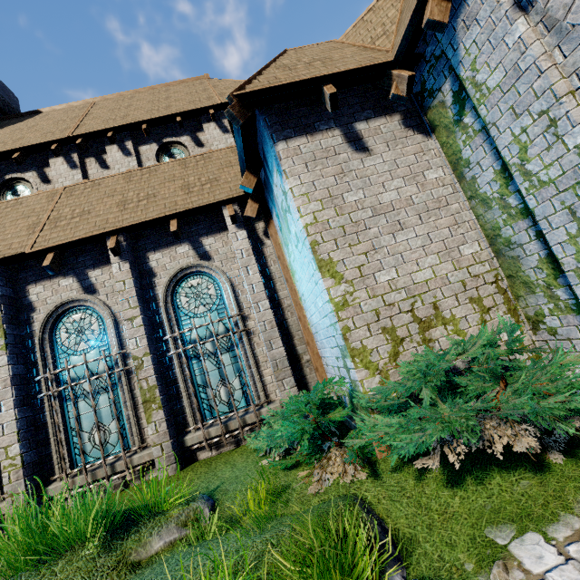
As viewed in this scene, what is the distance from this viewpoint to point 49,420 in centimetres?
662

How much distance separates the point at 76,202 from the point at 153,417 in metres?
6.75

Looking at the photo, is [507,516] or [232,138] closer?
[507,516]

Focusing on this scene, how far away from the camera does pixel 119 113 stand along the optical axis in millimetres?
12711

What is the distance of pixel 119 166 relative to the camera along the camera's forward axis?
11297 millimetres

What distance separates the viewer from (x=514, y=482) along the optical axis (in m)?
2.88

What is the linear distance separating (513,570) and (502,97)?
508 centimetres

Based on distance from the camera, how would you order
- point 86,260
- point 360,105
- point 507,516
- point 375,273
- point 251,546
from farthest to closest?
point 86,260 > point 360,105 > point 375,273 > point 251,546 > point 507,516

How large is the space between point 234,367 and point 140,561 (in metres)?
3.98

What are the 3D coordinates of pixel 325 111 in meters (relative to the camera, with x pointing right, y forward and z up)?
(0.68, 5.47, 3.38)

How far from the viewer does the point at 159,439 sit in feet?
21.0

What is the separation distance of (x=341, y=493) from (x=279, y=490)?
95cm

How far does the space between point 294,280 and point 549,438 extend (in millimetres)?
5505

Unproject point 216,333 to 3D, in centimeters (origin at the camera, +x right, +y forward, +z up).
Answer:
(-190, 746, -113)

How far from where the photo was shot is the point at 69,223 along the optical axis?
7.85 metres

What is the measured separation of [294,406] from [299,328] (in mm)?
2710

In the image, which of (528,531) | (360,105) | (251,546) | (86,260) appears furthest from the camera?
(86,260)

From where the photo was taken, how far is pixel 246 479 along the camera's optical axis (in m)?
4.92

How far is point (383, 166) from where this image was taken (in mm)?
5285

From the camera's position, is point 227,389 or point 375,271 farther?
point 227,389

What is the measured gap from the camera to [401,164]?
532cm

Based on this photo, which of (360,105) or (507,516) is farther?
(360,105)

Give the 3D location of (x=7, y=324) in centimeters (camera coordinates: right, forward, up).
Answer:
(-664, 682, -82)
